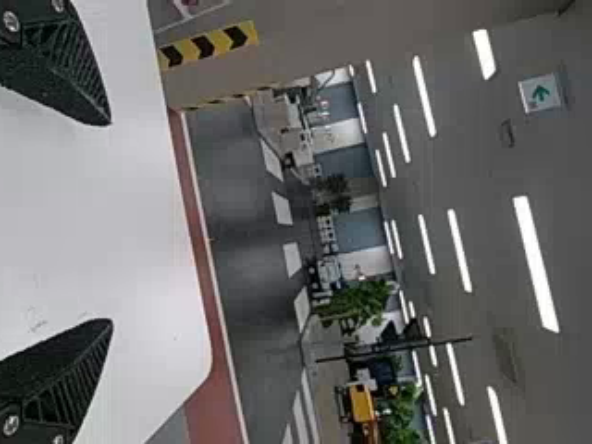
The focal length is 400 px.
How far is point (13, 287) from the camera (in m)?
0.282
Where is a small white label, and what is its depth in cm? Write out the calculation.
Location: (541, 95)
Edge pixels: (537, 78), (544, 109)
Size in the image = √((544 − 537)² + (109 − 78)²) = 32 px
Actual size ≈ 21.6 cm
Distance = focal length × actual size / size in the image = 400 × 21.6 / 32 = 270.0 cm
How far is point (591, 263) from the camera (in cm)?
285.5
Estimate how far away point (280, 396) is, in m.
4.505
